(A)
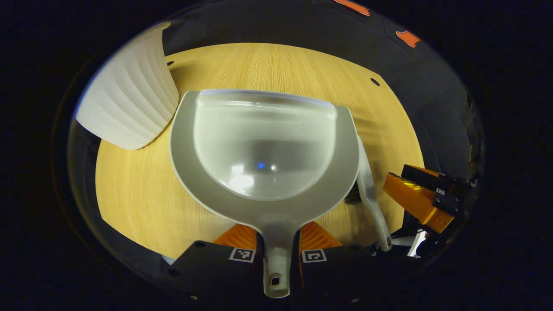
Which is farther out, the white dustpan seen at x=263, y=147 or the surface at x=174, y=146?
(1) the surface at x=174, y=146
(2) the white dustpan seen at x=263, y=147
(2) the white dustpan seen at x=263, y=147
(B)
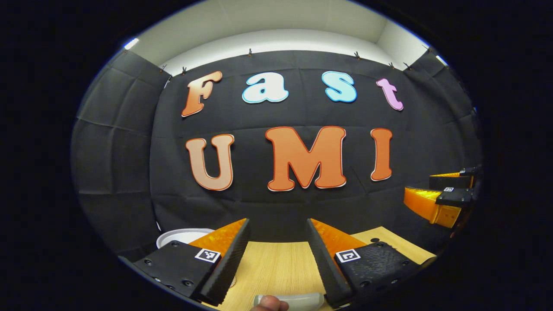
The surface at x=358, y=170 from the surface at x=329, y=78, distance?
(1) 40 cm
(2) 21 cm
(1) 40 cm
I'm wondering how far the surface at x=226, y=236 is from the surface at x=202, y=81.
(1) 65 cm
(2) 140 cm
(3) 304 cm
(1) 65 cm
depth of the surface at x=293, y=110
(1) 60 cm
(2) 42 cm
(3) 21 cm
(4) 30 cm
(2) 42 cm
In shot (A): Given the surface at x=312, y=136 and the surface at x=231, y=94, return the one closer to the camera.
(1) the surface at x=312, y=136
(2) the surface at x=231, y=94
(2) the surface at x=231, y=94
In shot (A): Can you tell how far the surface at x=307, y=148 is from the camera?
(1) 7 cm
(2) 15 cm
(2) 15 cm
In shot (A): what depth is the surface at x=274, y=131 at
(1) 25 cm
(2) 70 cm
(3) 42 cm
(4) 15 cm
(4) 15 cm
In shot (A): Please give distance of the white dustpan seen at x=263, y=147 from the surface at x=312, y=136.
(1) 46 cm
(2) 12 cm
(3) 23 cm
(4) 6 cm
(4) 6 cm
